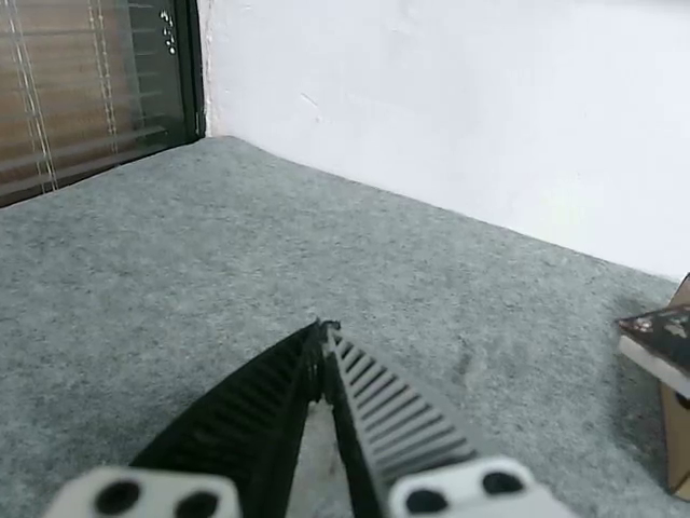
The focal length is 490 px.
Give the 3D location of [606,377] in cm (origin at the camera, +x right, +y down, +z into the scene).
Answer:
(16.7, 7.6, 31.3)

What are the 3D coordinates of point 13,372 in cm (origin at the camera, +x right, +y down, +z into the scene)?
(-18.5, 6.4, 27.1)

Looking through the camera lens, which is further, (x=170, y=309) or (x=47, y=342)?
(x=170, y=309)

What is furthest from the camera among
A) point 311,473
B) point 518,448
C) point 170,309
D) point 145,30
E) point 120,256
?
point 145,30

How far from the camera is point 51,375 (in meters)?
0.273

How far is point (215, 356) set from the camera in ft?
0.973

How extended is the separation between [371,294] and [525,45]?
238 mm

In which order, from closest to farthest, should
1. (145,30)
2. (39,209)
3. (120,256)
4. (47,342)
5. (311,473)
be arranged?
(311,473)
(47,342)
(120,256)
(39,209)
(145,30)

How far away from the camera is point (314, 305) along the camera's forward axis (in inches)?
13.62

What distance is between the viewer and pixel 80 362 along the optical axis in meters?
0.283

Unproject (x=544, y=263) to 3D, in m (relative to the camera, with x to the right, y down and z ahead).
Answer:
(0.172, 0.005, 0.422)

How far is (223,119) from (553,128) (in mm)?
367

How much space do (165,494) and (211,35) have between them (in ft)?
1.823

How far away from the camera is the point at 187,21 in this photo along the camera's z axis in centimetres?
51.5

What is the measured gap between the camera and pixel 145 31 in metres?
0.516

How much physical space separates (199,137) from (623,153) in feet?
1.472

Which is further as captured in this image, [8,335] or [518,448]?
[8,335]

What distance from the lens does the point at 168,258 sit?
376mm

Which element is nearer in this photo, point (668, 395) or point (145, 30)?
point (668, 395)

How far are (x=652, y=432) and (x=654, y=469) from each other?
0.027 meters

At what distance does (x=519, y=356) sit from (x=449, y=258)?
0.379ft

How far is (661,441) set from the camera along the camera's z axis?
0.274m

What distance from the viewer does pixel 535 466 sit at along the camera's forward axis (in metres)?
0.253
